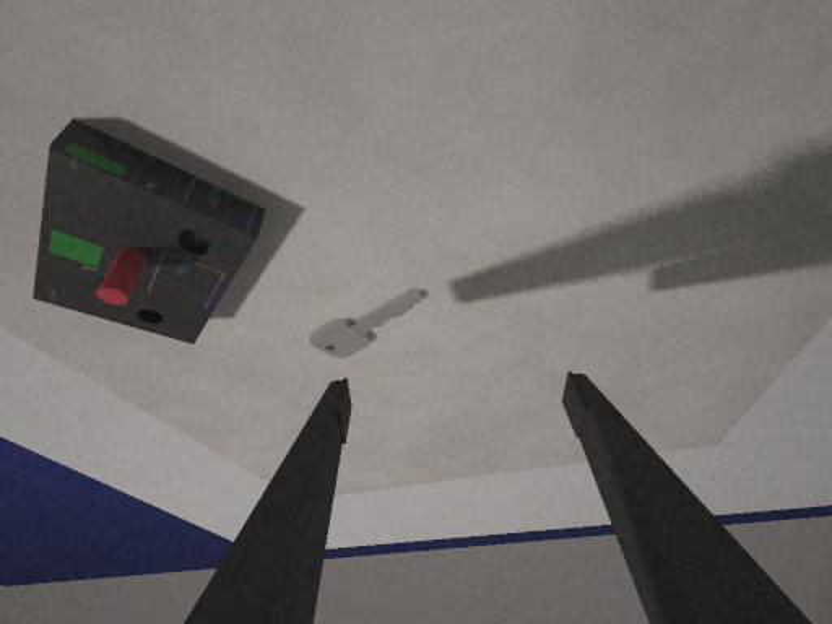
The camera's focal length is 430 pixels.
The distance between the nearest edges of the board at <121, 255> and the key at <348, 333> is 41 millimetres.
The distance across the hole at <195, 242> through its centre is 10 millimetres.
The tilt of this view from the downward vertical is 51°.
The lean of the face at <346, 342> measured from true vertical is 90°.
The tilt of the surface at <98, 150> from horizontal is 90°.
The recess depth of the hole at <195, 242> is 4 millimetres.
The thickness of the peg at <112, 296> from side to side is 7 millimetres.
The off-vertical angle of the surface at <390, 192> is 90°.
